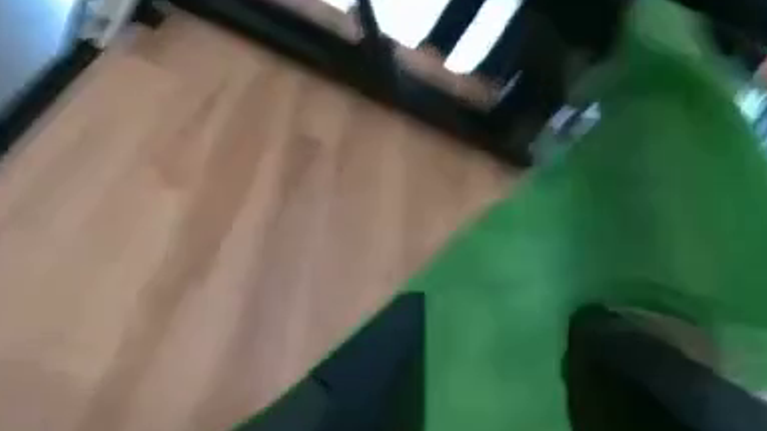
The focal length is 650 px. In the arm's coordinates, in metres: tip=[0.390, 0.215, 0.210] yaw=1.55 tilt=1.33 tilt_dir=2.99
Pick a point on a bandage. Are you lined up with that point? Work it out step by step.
Bandage: pixel (625, 227)
Spot straight below the gripper: (444, 380)
Gap right in the picture ≈ 0.014 m
Gap up in the picture ≈ 0.010 m
Picture right, in the arm's axes = (cos(yaw), sin(yaw)) = (cos(1.55), sin(1.55)) = (0.021, 1.000)
Picture up, in the arm's axes = (-sin(yaw), cos(yaw)) = (-1.000, 0.021)
Move = gap right * picture right + gap up * picture up = 0.014 * (0.021, 1.000) + 0.010 * (-1.000, 0.021) = (-0.010, 0.014) m
Goal = tip + move = (0.390, 0.215) + (-0.010, 0.014) = (0.380, 0.229) m
Distance to move = sqrt((-0.010)^2 + 0.014^2) = 0.017 m
Lined up (within 0.02 m)? 0.017 < 0.02, so yes
